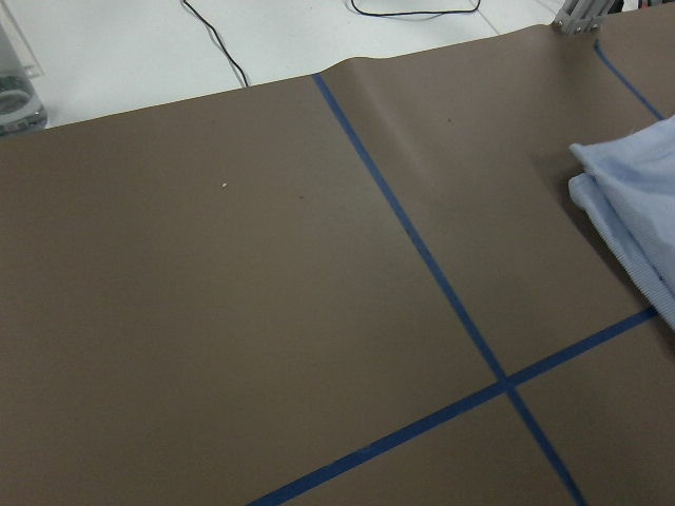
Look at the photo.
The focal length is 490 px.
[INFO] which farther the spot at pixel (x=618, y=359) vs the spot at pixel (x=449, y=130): The spot at pixel (x=449, y=130)
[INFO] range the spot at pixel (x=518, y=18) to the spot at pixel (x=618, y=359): 67cm
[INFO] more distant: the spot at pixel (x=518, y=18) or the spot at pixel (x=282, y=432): The spot at pixel (x=518, y=18)
